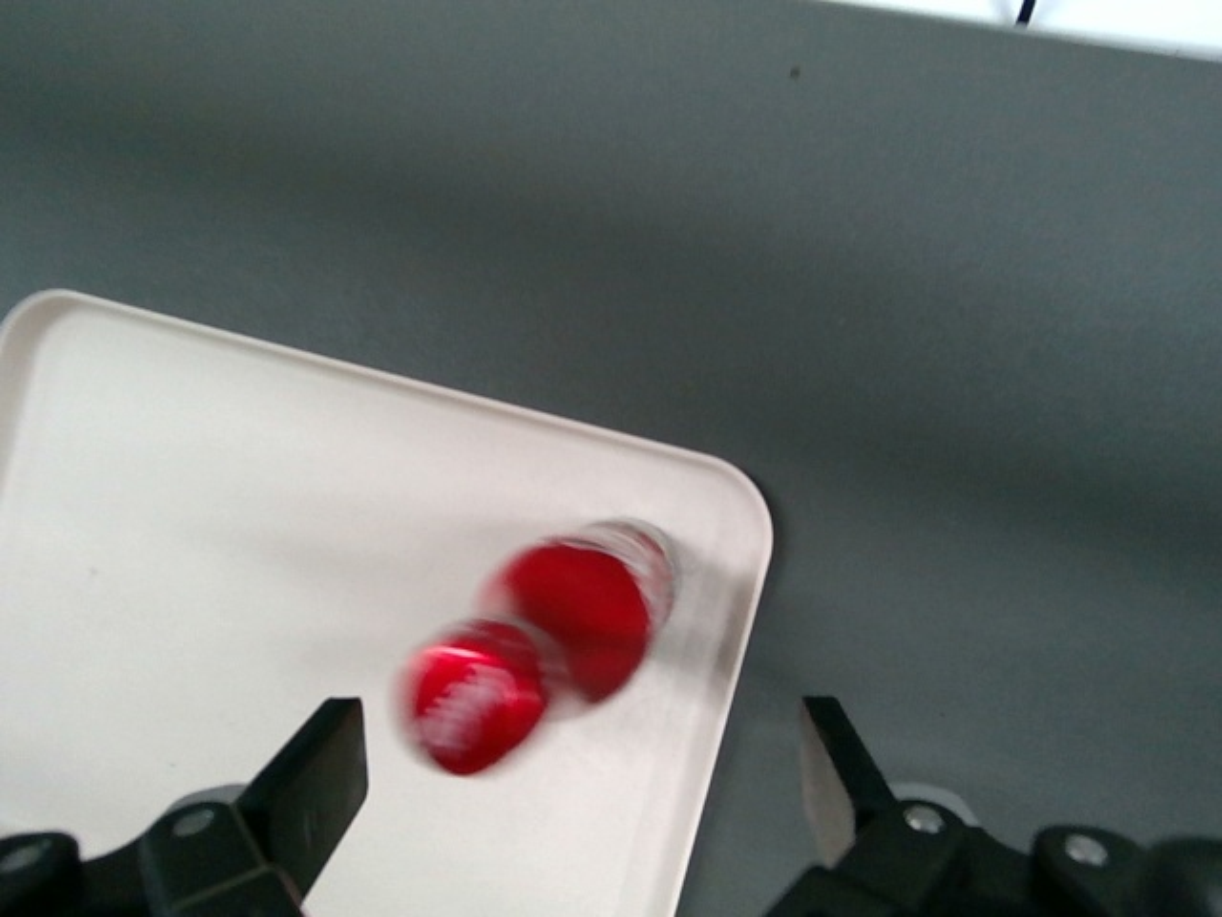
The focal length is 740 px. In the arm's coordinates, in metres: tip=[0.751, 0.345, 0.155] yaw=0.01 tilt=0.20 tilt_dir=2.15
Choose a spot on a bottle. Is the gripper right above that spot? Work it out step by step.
Bottle: pixel (569, 612)
Where the gripper would land: (611, 648)
Offset right in the image ≈ -0.012 m
Offset up in the image ≈ 0.011 m
Image right, in the arm's axes = (cos(yaw), sin(yaw)) = (cos(0.01), sin(0.01)) = (1.000, 0.010)
Image up, in the arm's axes = (-sin(yaw), cos(yaw)) = (-0.010, 1.000)
Move = offset right × image right + offset up × image up = -0.012 × (1.000, 0.010) + 0.011 × (-0.010, 1.000) = (-0.012, 0.011) m
Goal = tip + move = (0.751, 0.345) + (-0.012, 0.011) = (0.739, 0.356) m
Distance to move = √((-0.012)² + 0.011²) = 0.016 m
Lined up (within 0.02 m)? 0.016 < 0.02, so yes
